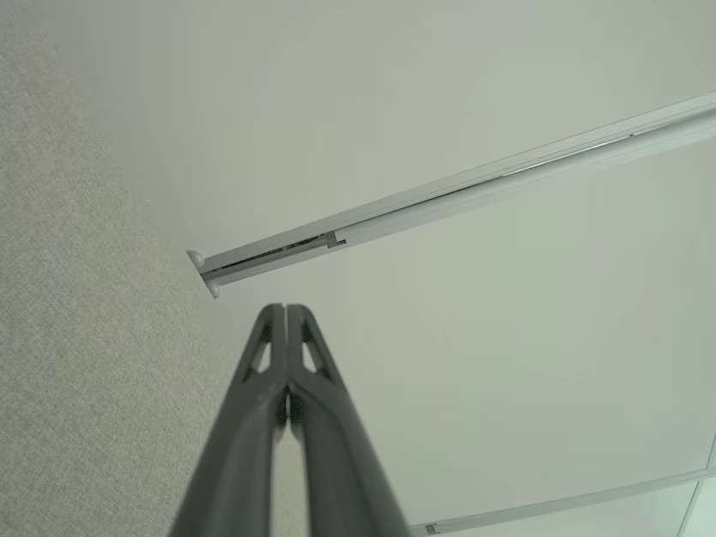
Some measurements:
Report the depth value at the spot at (x=188, y=413). I need it in centimeters. Leave out the unit. -> 29.7
How far is the spot at (x=474, y=511) from where the picture was taken, in centimeters? Leave out the unit. -> 120.5
The spot at (x=637, y=75) and the spot at (x=192, y=377): which is further from the camera? -> spot at (x=637, y=75)
